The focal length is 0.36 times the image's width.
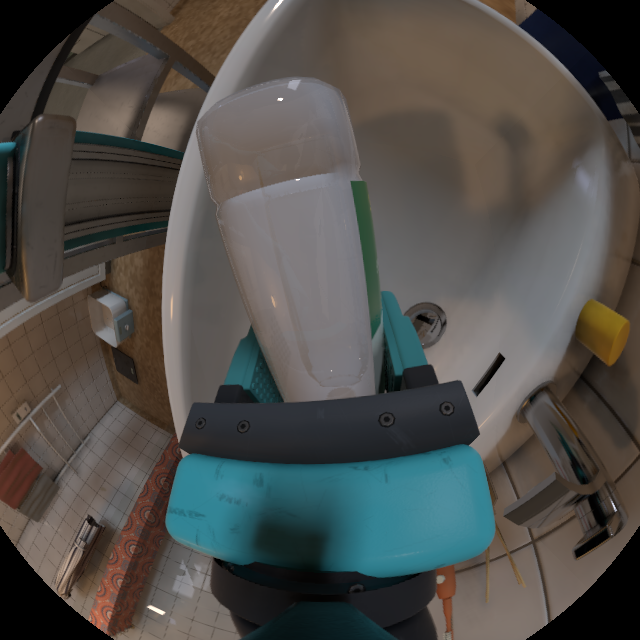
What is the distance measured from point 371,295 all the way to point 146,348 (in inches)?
71.08

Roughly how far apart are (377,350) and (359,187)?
0.057m

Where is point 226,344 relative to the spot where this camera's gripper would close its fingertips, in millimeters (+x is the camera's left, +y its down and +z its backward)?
(88, 18, -62)

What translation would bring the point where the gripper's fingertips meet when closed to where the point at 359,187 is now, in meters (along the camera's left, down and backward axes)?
(-0.007, -0.041, 0.074)

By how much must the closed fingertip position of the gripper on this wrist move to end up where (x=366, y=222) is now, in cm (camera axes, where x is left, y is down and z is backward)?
(-0.9, -3.3, 6.8)

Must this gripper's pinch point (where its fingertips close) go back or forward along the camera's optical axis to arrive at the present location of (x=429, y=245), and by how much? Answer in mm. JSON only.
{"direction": "forward", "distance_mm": 55}

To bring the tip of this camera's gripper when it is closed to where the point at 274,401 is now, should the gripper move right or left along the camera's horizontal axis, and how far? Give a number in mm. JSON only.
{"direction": "left", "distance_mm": 27}

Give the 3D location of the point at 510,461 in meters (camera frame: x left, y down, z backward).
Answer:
(-0.246, 0.183, -0.182)

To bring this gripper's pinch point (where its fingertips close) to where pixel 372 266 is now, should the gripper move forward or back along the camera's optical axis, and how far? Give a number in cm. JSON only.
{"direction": "back", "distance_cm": 6.1}

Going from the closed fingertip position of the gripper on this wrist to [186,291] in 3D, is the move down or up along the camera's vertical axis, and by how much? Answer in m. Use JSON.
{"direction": "up", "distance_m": 0.022}

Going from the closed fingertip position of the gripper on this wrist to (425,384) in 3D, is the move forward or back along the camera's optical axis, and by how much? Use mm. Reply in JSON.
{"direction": "back", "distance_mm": 64}

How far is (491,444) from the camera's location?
0.563ft

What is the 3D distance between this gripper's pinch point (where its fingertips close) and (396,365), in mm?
59

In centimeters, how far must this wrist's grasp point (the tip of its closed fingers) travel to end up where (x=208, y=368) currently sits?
12.4

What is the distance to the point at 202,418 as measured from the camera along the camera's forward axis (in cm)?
6.8

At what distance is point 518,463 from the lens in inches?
6.62

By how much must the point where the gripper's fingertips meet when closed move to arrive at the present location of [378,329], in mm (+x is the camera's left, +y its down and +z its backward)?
(-17, 0, 49)

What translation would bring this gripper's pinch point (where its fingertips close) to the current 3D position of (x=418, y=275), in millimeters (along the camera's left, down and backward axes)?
(-89, -46, -69)

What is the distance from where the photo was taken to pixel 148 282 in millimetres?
1104
